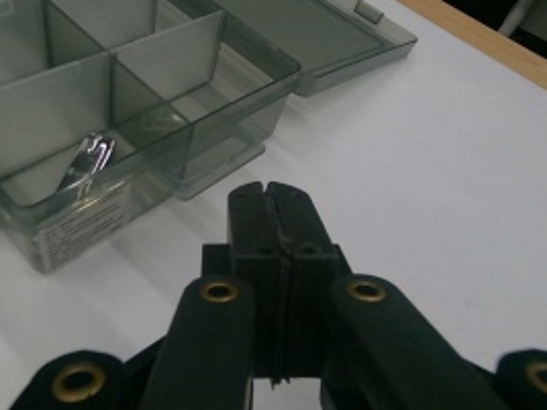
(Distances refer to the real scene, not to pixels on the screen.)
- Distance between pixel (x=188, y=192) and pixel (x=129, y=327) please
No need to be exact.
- Roughly 5 cm in a straight line.
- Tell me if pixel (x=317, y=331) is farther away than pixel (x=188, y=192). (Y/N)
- N
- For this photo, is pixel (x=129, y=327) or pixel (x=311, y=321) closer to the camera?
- pixel (x=311, y=321)
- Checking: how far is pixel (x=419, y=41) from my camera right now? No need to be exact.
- Pixel (x=419, y=41) sits about 32 cm away.
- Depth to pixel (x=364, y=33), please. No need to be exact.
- 30 cm from the camera.
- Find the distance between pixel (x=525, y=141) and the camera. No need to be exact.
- The depth is 28 cm.
